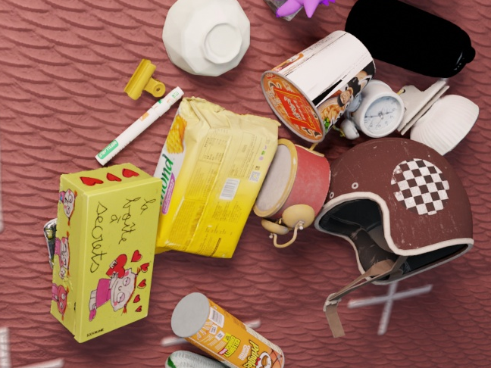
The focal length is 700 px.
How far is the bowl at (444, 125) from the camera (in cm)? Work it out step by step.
Endpoints: (469, 99), (425, 145)
Physical span ≈ 10.1 cm
Apparent span = sqrt((469 - 425)^2 + (145 - 99)^2) = 64 px
Distance = focal length * physical span / apparent span = 700 * 10.1 / 64 = 110.5 cm
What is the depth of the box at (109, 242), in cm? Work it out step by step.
Endpoints: (105, 167), (85, 342)
Physical span ≈ 23.9 cm
Apparent span = sqrt((105 - 85)^2 + (342 - 167)^2) = 176 px
Distance = focal length * physical span / apparent span = 700 * 23.9 / 176 = 95.1 cm
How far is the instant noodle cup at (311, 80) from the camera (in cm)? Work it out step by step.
Endpoints: (351, 33), (281, 122)
Physical span ≈ 15.9 cm
Apparent span = sqrt((351 - 281)^2 + (122 - 33)^2) = 113 px
Distance = focal length * physical span / apparent span = 700 * 15.9 / 113 = 98.5 cm
